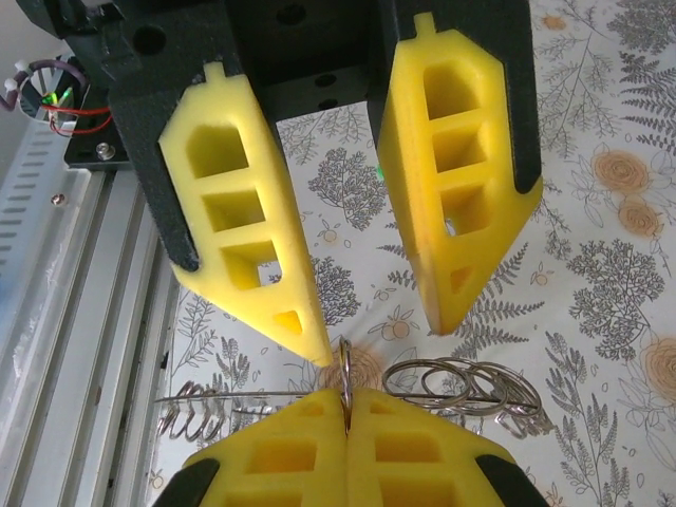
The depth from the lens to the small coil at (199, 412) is 0.240 m.
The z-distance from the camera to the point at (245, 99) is 0.079 m.
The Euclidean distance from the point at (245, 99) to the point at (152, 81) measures 0.018 m.
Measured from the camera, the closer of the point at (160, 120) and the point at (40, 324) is the point at (160, 120).
